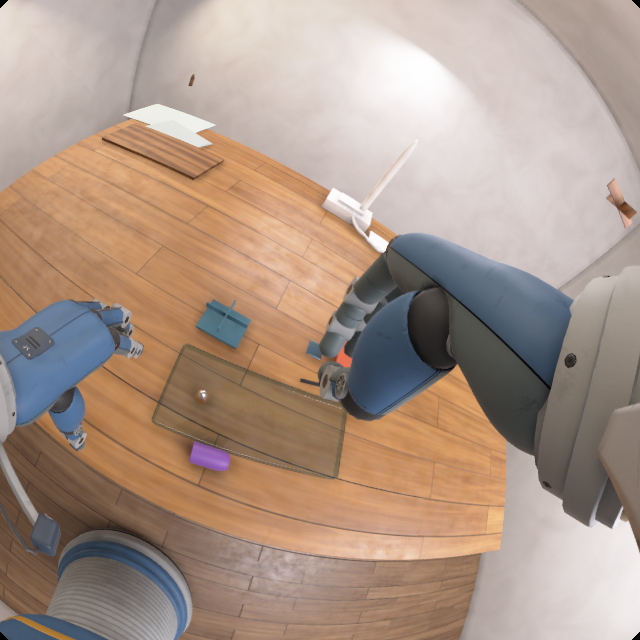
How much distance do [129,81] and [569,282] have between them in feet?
15.583

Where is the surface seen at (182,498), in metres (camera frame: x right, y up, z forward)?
(-0.264, -0.343, 0.391)

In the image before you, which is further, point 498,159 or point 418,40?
point 498,159

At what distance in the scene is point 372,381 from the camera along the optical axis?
0.136 metres

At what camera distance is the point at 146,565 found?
0.544 metres

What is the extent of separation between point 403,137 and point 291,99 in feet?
2.882

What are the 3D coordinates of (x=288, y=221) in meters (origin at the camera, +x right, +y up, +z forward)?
(-0.115, 0.361, 0.937)

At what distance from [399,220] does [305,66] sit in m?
1.468

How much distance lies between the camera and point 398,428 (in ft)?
2.336

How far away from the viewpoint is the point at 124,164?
70.2cm

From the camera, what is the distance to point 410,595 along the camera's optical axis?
1.009 m

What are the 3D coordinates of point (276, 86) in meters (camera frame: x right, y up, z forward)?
(-0.324, 1.738, 1.456)

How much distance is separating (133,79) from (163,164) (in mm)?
2164

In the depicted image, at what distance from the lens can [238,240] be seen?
779 mm

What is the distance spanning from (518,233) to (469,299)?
98.59 inches

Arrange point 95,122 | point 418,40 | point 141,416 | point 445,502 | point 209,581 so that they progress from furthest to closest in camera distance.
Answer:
point 95,122 > point 418,40 > point 209,581 > point 445,502 > point 141,416

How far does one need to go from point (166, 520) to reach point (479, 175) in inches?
112.17

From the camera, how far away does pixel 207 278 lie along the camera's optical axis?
663 mm

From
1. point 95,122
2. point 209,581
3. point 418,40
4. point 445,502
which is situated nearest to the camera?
point 445,502

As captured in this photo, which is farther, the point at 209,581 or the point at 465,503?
the point at 209,581

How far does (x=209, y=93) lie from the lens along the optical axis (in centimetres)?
153.3

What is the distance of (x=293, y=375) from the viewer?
647mm

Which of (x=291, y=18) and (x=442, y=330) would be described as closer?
(x=442, y=330)
